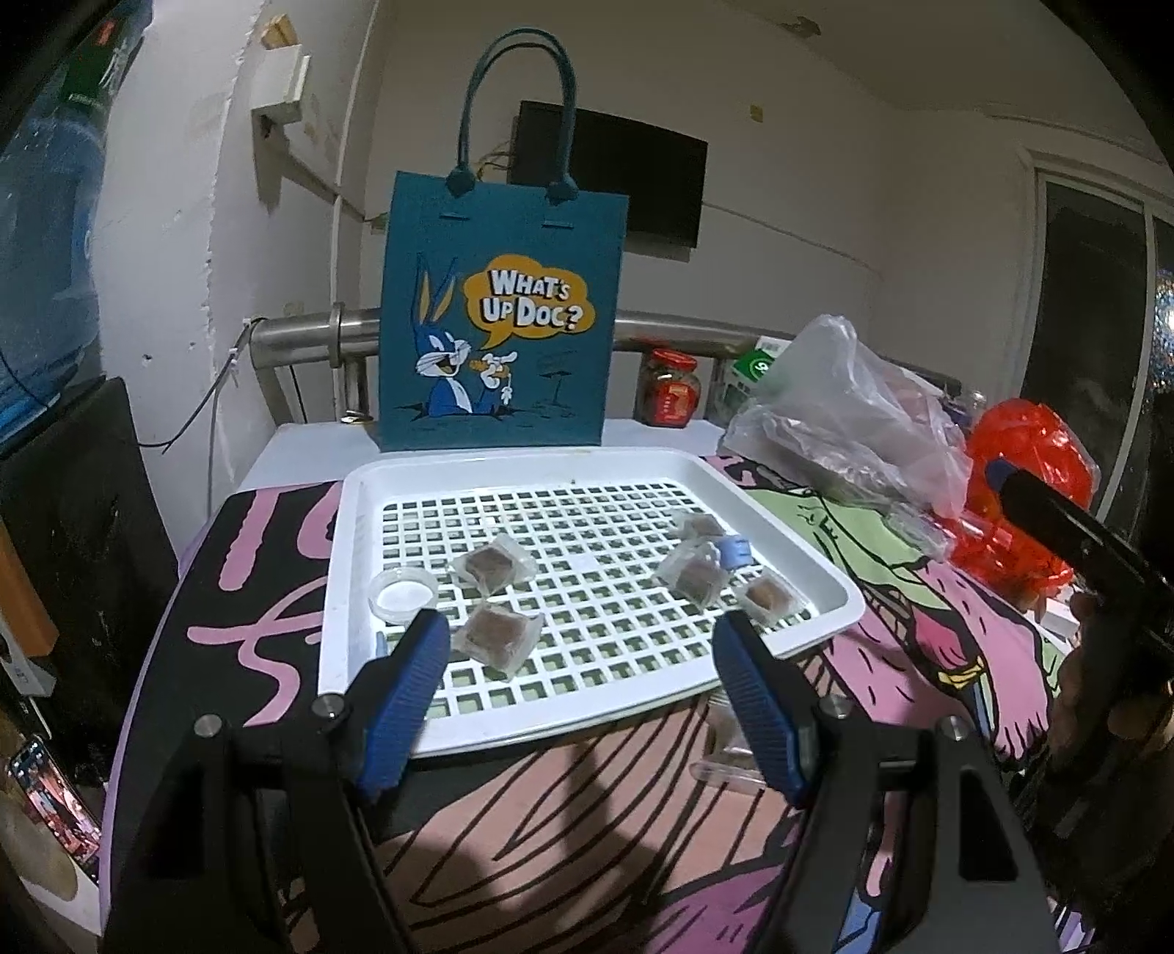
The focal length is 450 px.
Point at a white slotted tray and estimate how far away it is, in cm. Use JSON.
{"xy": [621, 647], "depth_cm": 23.7}
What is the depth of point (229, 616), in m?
0.213
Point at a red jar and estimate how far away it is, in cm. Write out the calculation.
Location: (670, 389)
Edge pixels: (667, 426), (670, 350)
Apparent size = √((670 − 667)² + (426 − 350)²) = 76 px
Real size ≈ 10.7 cm
Depth = focal length × real size / apparent size = 450 × 10.7 / 76 = 63.4 cm
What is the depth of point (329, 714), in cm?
6.8
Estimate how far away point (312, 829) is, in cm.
4.1
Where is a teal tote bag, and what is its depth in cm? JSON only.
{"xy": [499, 279], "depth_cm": 43.6}
